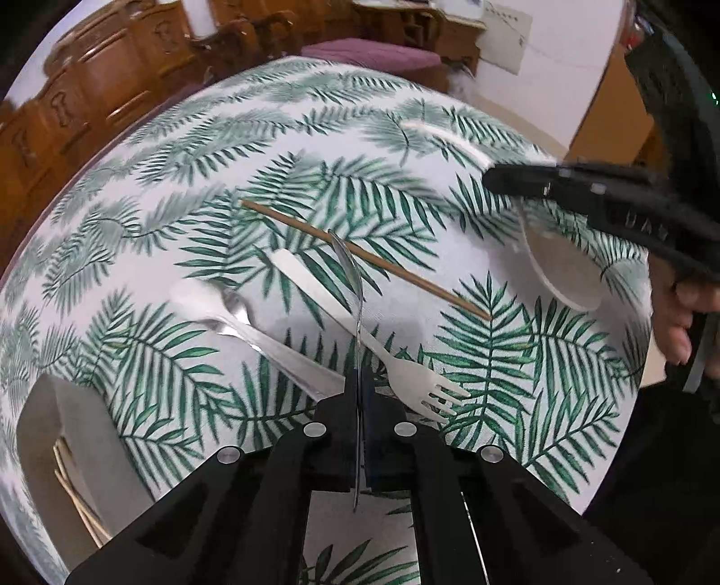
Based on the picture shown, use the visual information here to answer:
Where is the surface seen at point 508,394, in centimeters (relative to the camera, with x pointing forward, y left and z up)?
(14.4, -9.0, -5.4)

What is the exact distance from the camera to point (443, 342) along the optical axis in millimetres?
159

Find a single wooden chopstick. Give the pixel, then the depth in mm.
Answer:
(381, 263), 177 mm

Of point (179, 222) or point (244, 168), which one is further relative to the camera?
point (244, 168)

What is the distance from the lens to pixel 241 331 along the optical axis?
15.0 cm

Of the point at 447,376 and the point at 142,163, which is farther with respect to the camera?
the point at 142,163

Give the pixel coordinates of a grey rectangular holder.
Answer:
(49, 432)

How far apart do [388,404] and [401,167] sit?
210mm

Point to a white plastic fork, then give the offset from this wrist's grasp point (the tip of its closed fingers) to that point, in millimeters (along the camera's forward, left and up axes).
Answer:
(411, 381), offset (17, -29, -7)

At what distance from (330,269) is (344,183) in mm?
87

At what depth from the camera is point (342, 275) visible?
0.584 ft

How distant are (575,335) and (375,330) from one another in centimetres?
15.1

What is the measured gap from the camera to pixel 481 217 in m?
0.203

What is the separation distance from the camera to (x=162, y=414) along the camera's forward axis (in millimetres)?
136

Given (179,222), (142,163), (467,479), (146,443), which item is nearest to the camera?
(467,479)

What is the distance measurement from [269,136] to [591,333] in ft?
1.199

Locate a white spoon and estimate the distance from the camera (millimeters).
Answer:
(202,301), 150 millimeters

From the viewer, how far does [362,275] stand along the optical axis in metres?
0.178

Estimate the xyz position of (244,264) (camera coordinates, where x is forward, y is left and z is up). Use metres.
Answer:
(0.182, 0.081, 0.029)

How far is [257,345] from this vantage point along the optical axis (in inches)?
5.86

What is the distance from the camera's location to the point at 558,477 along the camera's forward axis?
11.8cm
